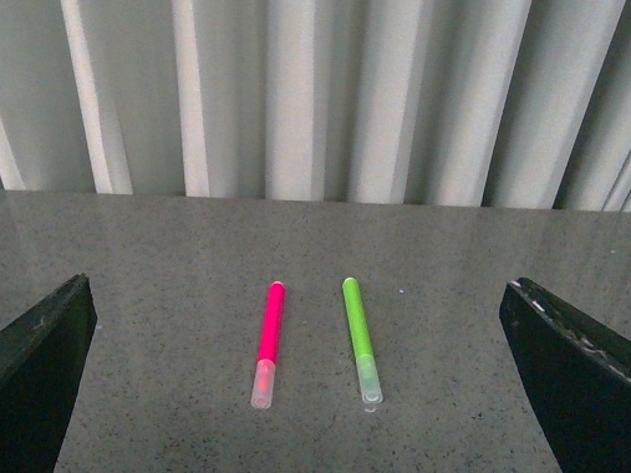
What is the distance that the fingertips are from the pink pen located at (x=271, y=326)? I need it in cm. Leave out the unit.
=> 35.3
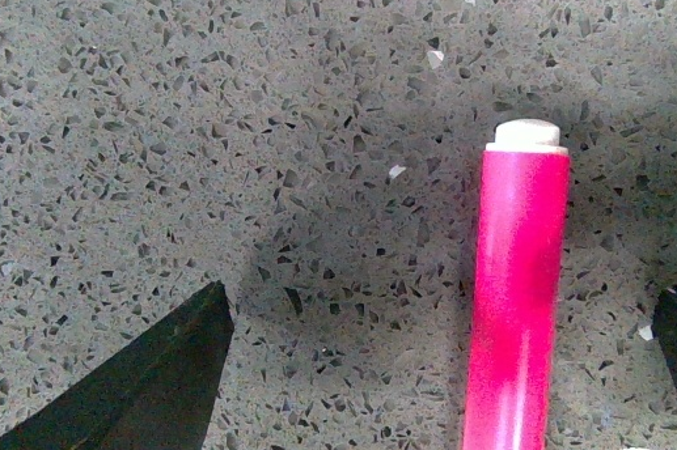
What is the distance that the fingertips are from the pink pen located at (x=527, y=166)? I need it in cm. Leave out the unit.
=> 3.2
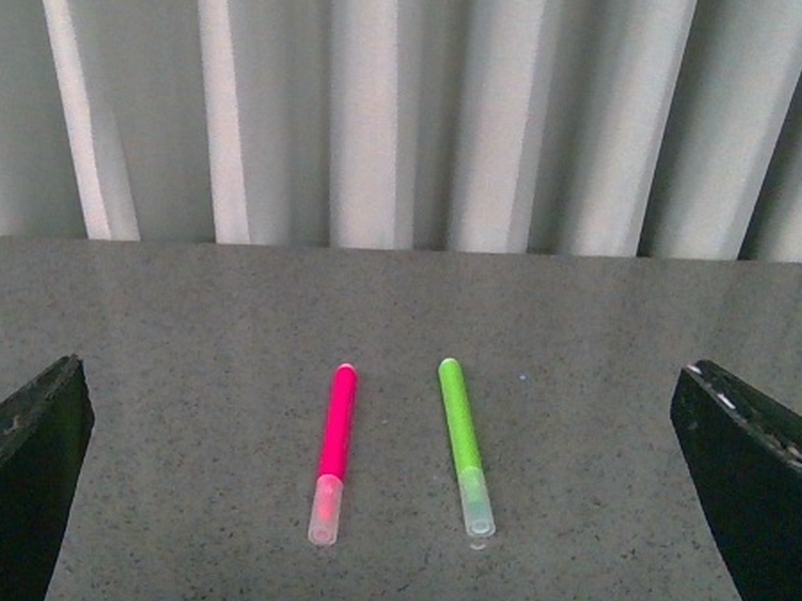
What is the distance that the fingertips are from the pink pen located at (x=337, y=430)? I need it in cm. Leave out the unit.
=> 35.5
